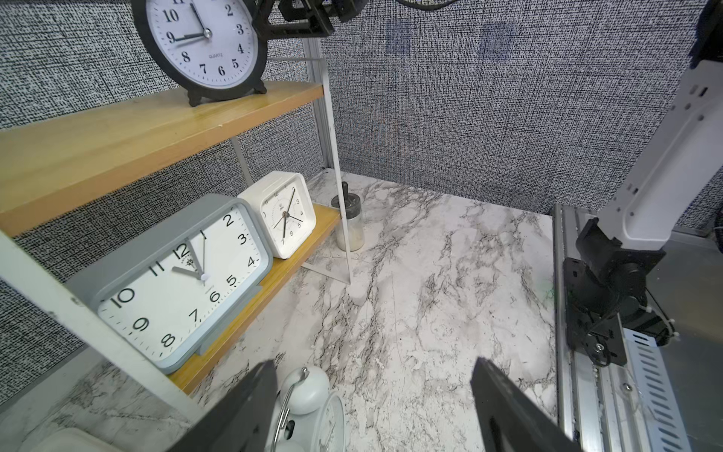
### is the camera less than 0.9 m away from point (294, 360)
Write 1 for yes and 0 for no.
1

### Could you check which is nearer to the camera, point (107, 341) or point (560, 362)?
point (107, 341)

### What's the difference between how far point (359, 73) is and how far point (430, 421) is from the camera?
0.414 m

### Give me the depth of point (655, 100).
0.494 m

